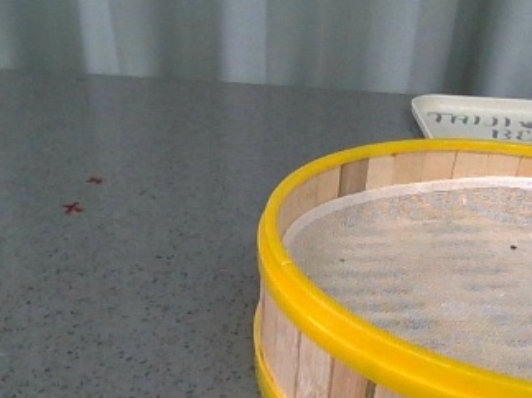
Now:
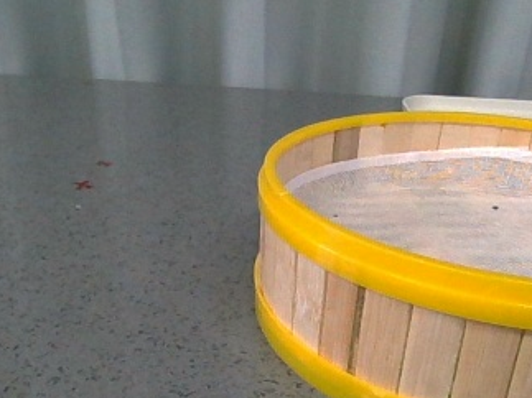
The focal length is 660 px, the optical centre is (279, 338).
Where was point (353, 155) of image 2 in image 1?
[361, 187]
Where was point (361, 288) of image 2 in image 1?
[371, 383]
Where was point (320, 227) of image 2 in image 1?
[326, 311]
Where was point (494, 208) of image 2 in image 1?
[512, 247]
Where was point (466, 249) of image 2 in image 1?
[483, 303]
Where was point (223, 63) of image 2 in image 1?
[222, 57]
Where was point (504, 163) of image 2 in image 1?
[523, 194]
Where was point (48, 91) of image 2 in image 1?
[39, 88]
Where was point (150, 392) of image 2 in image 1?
out of view
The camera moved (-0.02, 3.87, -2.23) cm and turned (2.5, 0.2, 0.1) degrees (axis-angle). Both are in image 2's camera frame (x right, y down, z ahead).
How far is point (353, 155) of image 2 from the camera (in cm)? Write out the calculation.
Same point in image 1: (361, 187)
Lens distortion: small
Corrected for the turn = (361, 187) rotated by (-2.5, -0.2, -0.1) degrees = (358, 217)
Disparity in y = 217 - 155 = 62 px
Pixels from centre = 217 - 338 = -121 px
Depth = (focal length * move down - pixels from centre * move ahead) / disparity = (660 * 3.87 - (-121) * (-2.23)) / 62 = (2554.2 - 269.83) / 62 = 2284.37 / 62 = 36.8 cm
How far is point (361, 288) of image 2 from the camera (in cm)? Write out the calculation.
Same point in image 1: (371, 383)
Lens distortion: small
Corrected for the turn = (371, 383) rotated by (-2.5, -0.2, -0.1) degrees = (369, 412)
Disparity in y = 412 - 288 = 124 px
Pixels from centre = 412 - 338 = 74 px
Depth = (focal length * move down - pixels from centre * move ahead) / disparity = (660 * 3.87 - 74 * (-2.23)) / 124 = (2554.2 - (-165.02)) / 124 = 2719.22 / 124 = 21.9 cm
